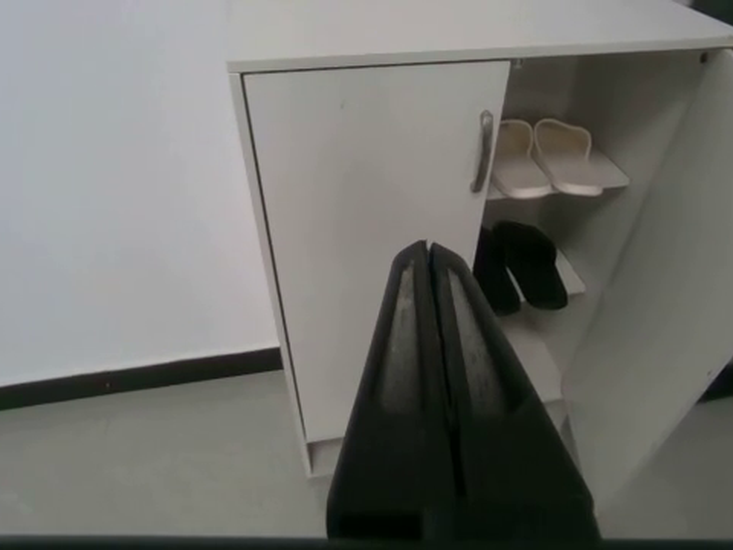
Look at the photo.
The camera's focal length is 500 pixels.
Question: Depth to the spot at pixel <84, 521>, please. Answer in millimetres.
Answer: 824 millimeters

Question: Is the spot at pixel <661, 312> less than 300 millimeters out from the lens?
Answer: Nope

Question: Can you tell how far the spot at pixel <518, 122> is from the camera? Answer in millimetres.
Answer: 634 millimeters

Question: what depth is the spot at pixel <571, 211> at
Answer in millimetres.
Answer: 764 millimeters

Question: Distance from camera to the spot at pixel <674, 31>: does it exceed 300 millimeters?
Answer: Yep

